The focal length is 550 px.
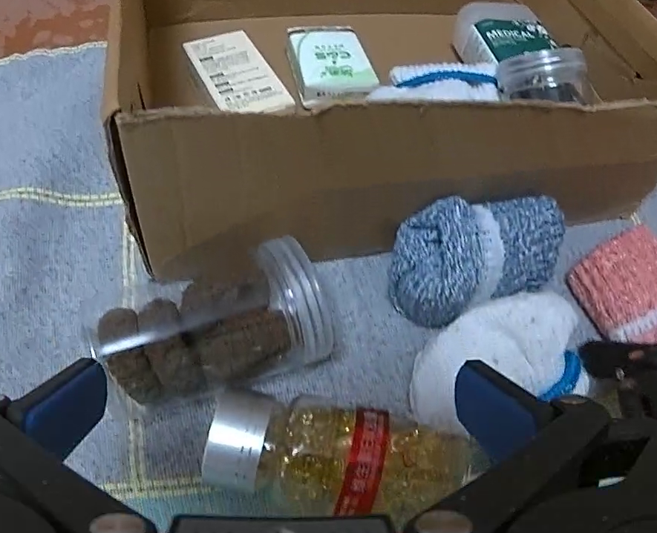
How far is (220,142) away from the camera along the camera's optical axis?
0.18m

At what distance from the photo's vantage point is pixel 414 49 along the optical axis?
0.38 m

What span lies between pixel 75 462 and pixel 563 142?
0.25 m

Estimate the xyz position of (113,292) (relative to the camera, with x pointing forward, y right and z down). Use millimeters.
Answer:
(248, -101, 13)

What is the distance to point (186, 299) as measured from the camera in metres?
0.21

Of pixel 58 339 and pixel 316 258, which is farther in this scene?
pixel 316 258

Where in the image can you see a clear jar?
[214, 330]

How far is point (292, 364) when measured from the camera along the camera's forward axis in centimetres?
21.9

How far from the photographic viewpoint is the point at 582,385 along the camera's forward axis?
8.95 inches

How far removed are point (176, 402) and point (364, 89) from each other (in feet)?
0.68

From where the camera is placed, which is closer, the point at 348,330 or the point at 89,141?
the point at 348,330

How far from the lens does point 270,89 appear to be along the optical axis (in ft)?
0.98

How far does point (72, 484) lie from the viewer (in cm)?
6.7

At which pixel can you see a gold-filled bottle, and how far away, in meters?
(340,459), 0.179 meters

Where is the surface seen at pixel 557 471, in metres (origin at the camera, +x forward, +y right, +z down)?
(0.075, 0.035, 0.031)

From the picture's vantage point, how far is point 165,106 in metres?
0.31

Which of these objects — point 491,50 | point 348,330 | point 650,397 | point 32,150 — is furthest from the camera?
point 491,50

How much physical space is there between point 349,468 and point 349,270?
0.11 m

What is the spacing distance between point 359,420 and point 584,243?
7.43 inches
